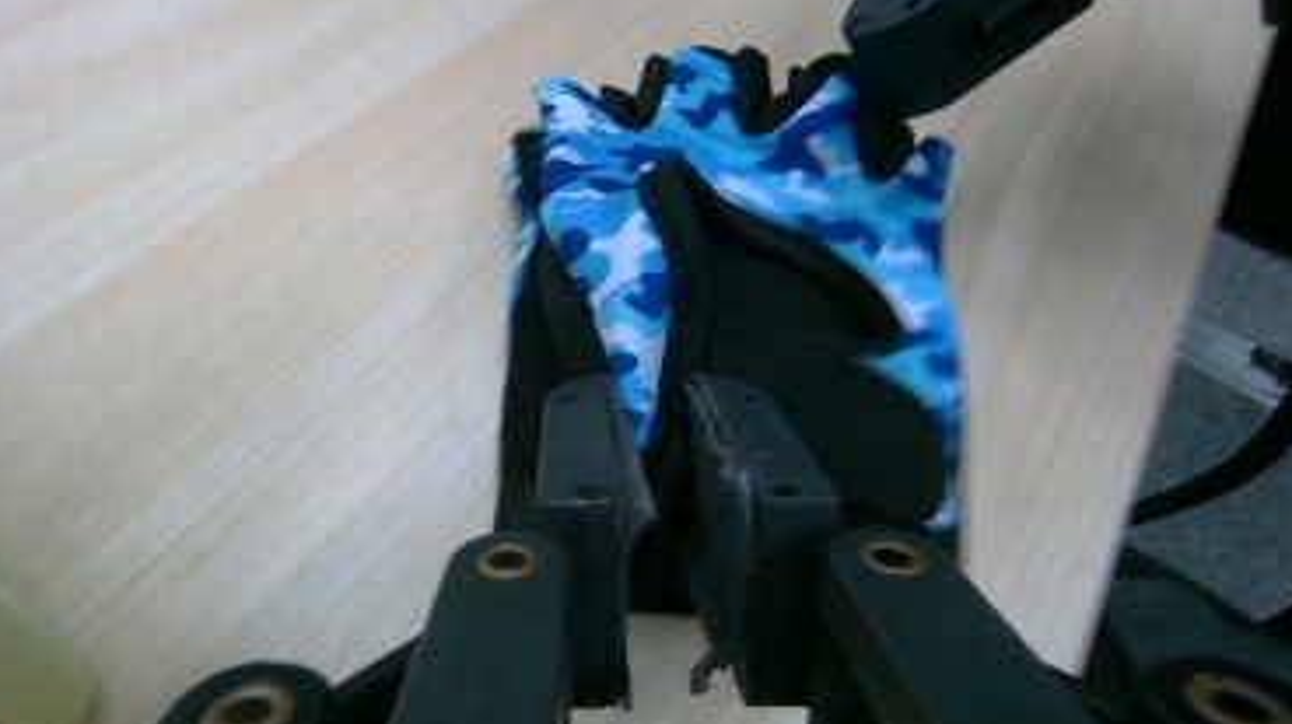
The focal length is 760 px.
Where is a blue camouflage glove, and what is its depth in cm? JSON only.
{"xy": [730, 253], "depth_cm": 13.3}
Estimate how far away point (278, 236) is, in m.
0.160
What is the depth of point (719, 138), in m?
0.158
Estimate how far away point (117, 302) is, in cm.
14.6
